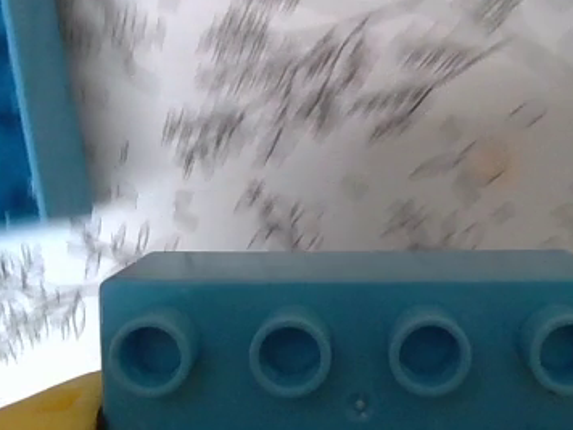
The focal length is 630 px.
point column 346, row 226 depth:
13.6 cm
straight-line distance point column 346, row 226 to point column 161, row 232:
4.1 cm
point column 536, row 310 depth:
7.6 cm
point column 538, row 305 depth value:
7.6 cm
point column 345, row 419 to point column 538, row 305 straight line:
2.8 cm
